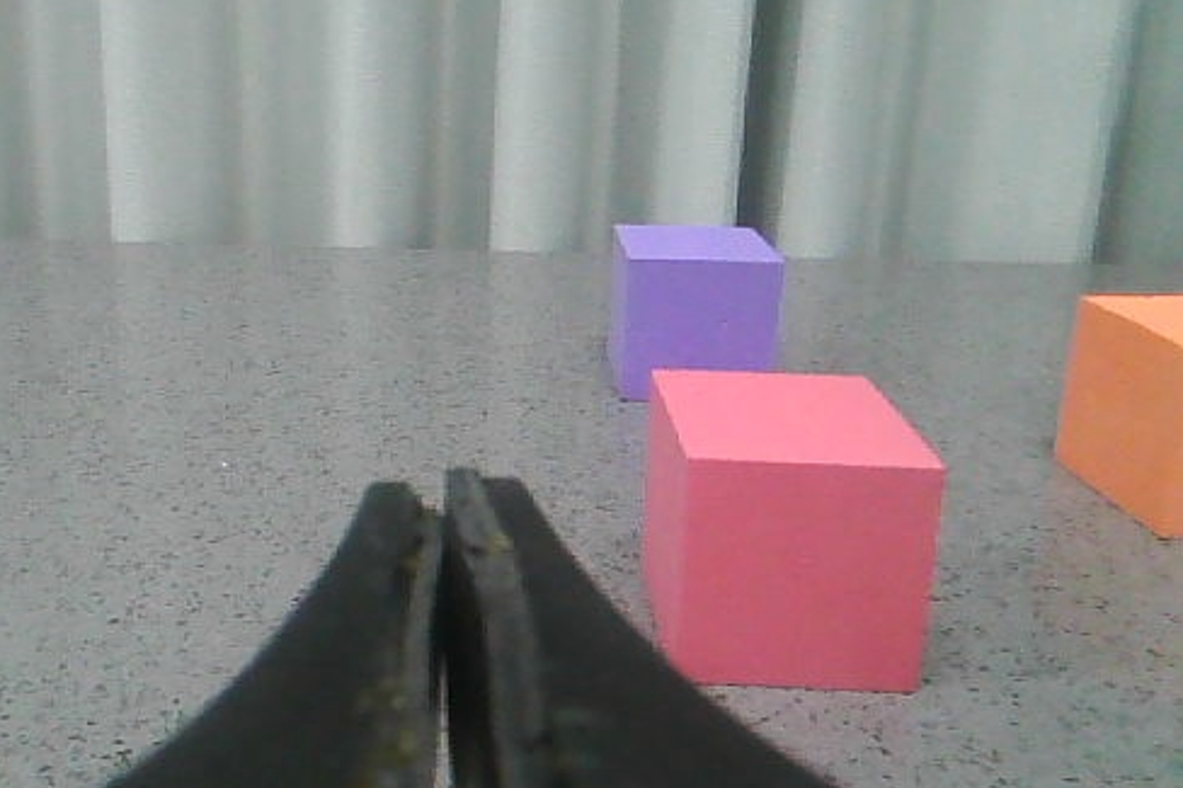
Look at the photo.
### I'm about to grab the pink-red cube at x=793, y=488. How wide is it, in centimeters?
7.3

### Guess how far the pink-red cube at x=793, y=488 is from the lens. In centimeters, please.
28.0

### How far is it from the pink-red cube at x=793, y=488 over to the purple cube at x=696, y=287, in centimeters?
19.5

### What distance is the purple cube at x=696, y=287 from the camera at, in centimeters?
46.8

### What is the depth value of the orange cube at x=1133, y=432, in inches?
15.4

